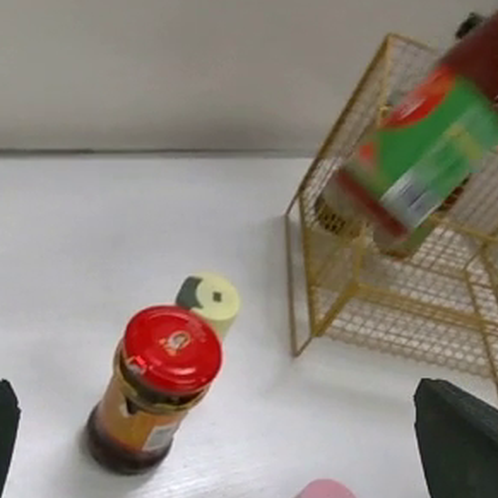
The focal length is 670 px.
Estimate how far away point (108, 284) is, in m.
0.612
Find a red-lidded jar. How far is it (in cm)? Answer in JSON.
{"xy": [170, 351], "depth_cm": 41.8}
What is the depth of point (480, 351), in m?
0.757
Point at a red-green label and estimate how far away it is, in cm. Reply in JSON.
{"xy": [444, 129], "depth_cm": 31.0}
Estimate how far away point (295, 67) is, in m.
0.794
